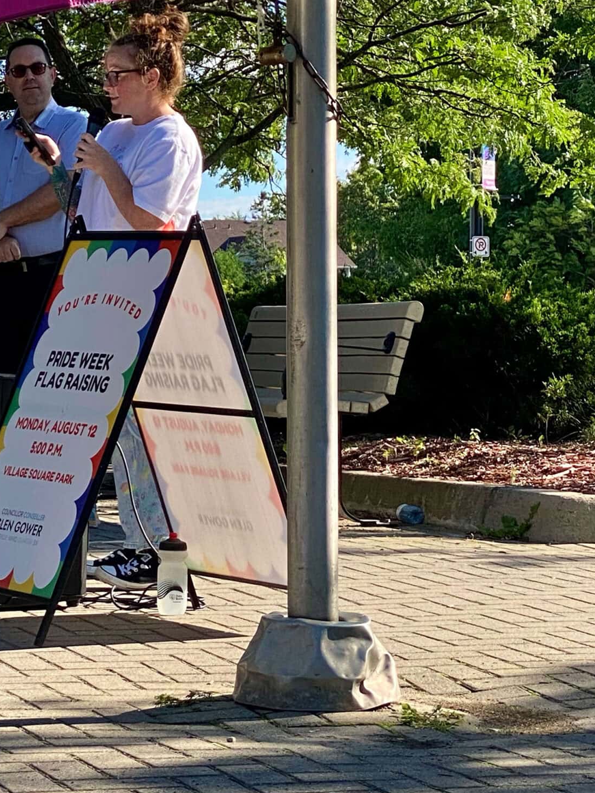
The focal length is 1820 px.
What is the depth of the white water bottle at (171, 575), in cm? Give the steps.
Edge pixels: (172, 532), (171, 617)
Physical span: about 32.0 cm
Span in pixels = sqrt((172 - 171)^2 + (617 - 532)^2) = 85 px
Depth = focal length * physical span / span in pixels = 1820 * 32.0 / 85 = 685.2 cm
